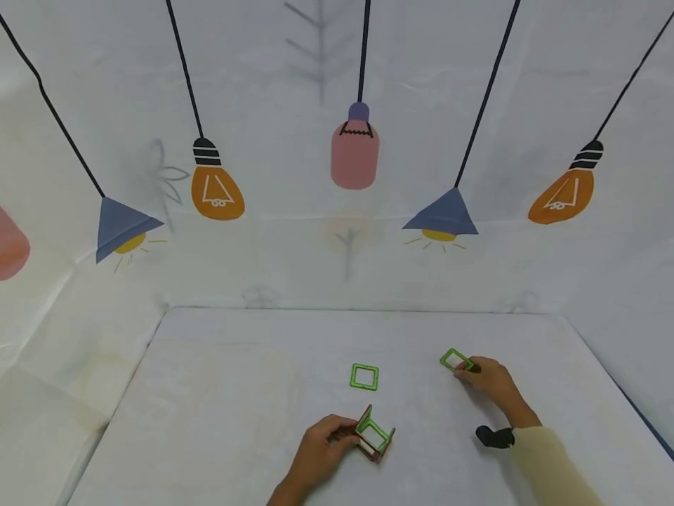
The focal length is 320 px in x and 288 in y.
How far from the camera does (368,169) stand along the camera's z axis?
0.538m

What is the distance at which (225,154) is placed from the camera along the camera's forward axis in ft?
1.706

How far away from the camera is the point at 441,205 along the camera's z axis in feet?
1.948

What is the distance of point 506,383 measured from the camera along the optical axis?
59.4 centimetres

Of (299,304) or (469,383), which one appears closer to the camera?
(469,383)

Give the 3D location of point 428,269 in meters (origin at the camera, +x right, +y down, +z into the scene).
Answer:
(0.198, 0.040, 0.714)

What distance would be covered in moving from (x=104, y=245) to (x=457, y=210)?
0.634 m

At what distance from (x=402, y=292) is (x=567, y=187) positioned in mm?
382

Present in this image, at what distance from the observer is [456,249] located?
673mm

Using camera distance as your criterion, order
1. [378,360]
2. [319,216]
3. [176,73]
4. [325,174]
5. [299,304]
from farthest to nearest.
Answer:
[299,304] → [378,360] → [319,216] → [325,174] → [176,73]

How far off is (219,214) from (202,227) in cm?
5.6

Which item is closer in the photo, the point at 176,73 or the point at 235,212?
the point at 176,73

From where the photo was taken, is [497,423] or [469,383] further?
[469,383]

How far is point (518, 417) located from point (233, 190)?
2.103 feet

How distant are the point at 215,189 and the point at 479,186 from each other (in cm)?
45.9

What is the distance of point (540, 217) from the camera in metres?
0.625

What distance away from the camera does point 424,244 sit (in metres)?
0.664

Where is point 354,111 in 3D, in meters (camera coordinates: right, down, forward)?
(0.025, -0.233, 0.479)

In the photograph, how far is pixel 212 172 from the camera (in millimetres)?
544

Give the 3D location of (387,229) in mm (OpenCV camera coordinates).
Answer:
(98, -51, 638)

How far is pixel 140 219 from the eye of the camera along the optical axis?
59.1 centimetres

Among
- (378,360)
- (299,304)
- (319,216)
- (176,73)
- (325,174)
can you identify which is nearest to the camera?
(176,73)

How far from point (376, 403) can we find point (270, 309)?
1.129ft
